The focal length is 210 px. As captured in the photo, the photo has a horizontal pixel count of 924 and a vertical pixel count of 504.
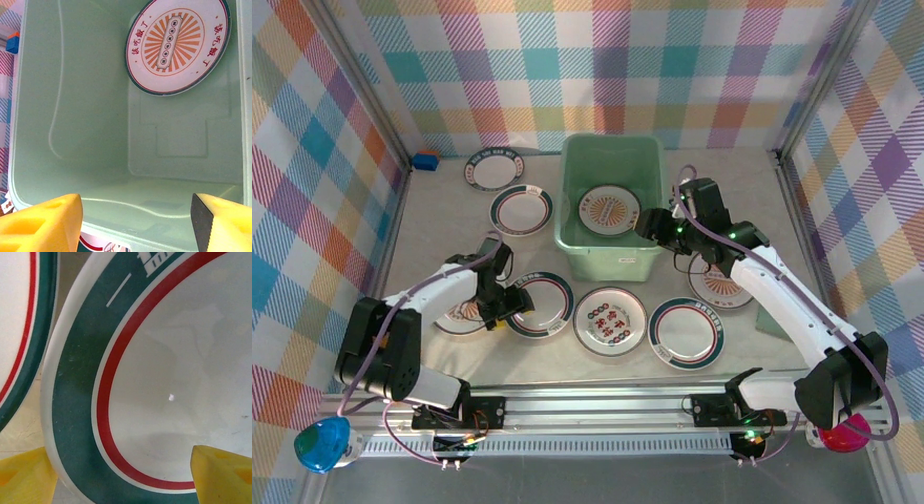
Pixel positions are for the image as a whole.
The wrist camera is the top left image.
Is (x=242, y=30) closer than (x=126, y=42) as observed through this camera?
Yes

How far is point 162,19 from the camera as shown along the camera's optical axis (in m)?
0.348

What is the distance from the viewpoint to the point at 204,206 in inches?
2.97

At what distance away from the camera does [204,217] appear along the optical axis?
0.076 m

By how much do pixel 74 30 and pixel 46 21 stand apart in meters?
0.044

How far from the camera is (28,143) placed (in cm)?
24.5

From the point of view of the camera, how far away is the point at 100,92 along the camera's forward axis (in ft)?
1.105

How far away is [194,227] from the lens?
88 millimetres

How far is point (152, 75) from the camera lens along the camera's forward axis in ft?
1.134

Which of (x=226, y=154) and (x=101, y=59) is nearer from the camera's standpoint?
(x=226, y=154)

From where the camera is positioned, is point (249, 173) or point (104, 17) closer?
point (249, 173)

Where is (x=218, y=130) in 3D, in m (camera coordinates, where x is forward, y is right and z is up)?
(0.279, 0.127, -0.005)

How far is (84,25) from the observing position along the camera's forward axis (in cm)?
32.2

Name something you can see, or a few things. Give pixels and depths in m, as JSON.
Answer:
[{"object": "sunburst plate", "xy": [178, 45], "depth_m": 0.325}]

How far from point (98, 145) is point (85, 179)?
0.055 metres

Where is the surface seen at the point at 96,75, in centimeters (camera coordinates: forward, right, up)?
(33.2, -4.7, 8.1)

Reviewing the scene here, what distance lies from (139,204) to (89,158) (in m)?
0.138

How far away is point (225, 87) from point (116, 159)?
7.91 inches
